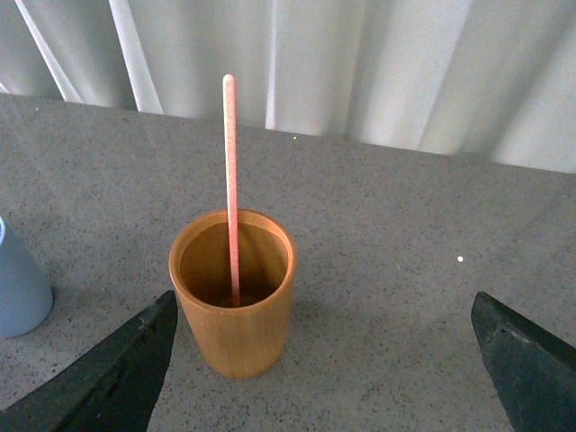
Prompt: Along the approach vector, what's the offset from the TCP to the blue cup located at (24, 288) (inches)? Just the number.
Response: 5.9

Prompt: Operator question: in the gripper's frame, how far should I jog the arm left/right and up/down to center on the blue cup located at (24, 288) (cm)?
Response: 22.7 to the left; 12.6 down

